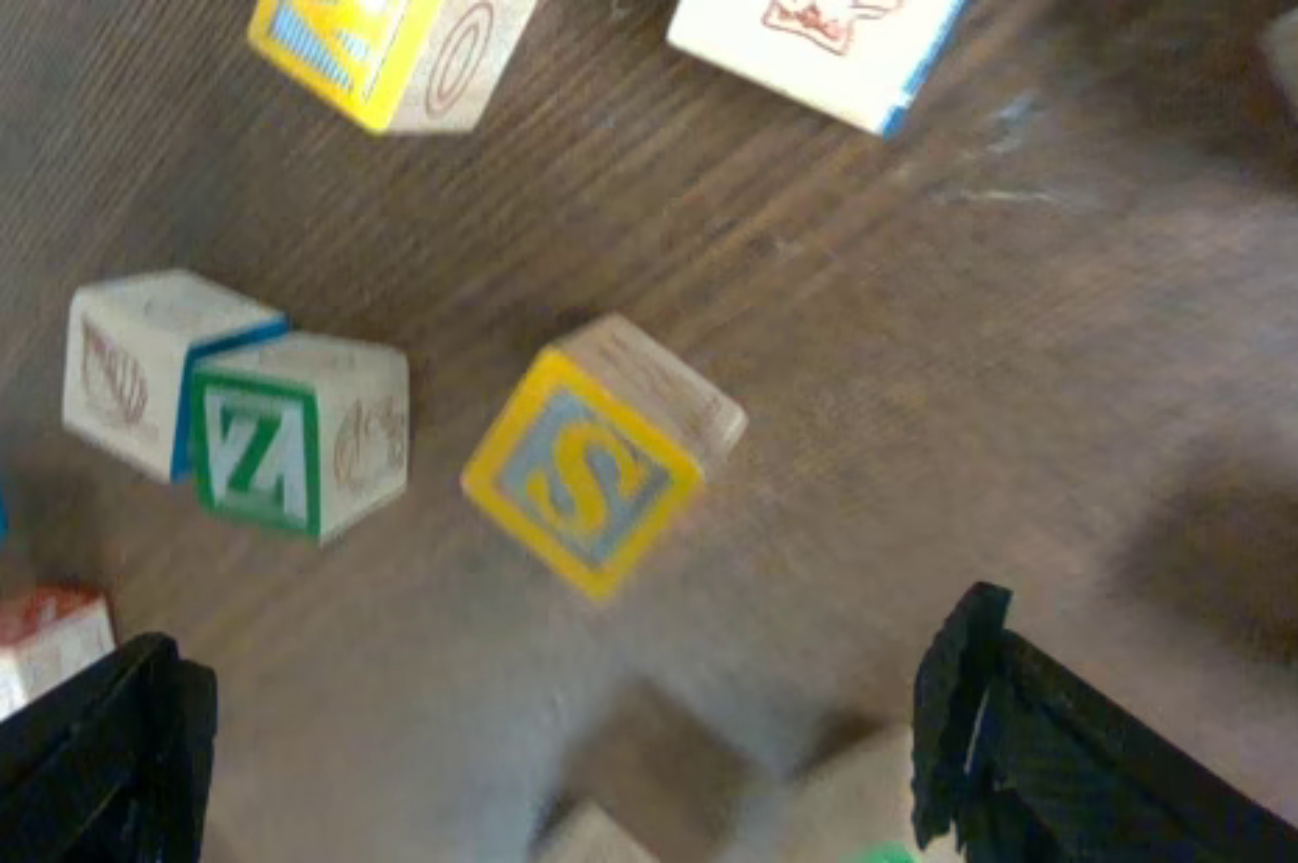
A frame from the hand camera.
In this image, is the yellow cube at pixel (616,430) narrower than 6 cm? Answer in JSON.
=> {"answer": true}
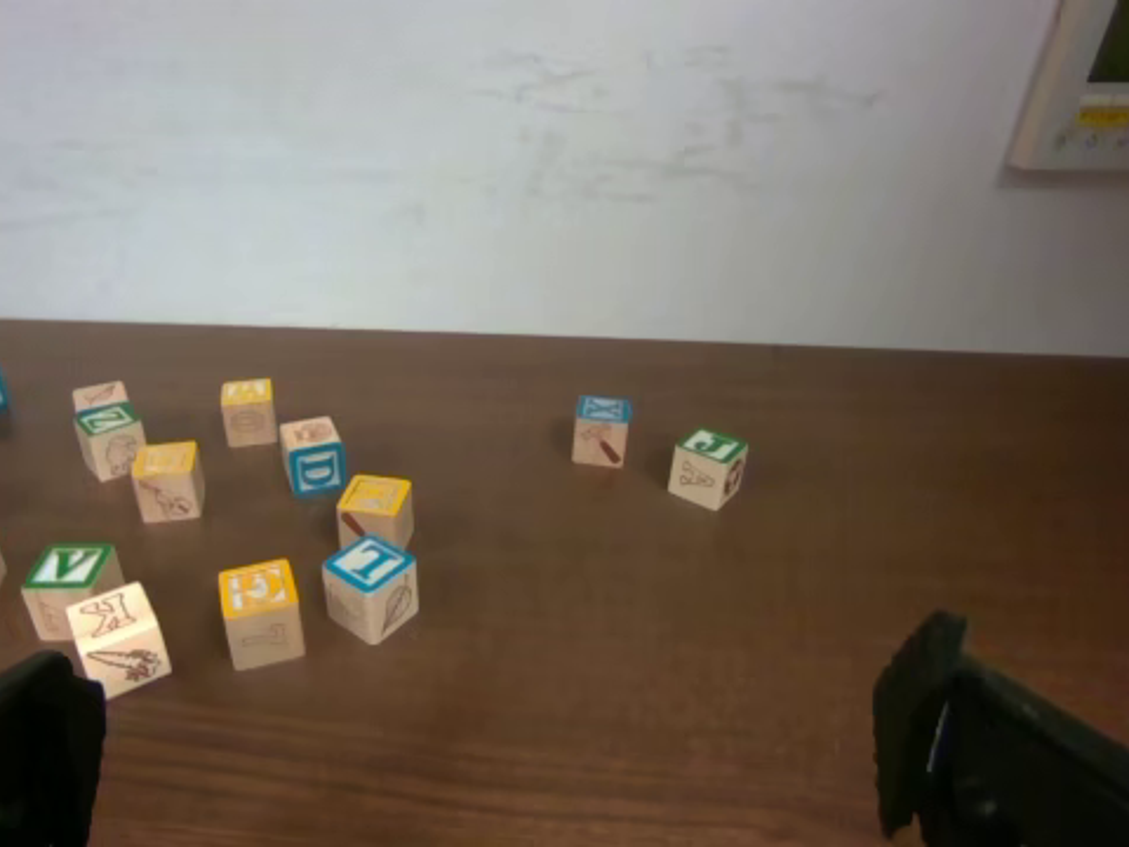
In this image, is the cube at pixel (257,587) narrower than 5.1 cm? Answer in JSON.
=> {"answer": true}
